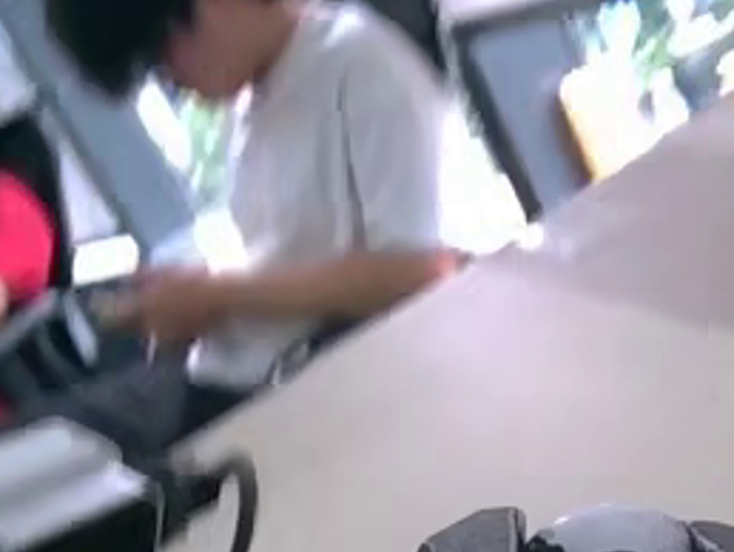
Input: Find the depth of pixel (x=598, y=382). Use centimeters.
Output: around 47.9cm
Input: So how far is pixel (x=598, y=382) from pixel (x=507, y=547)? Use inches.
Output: around 16.0in
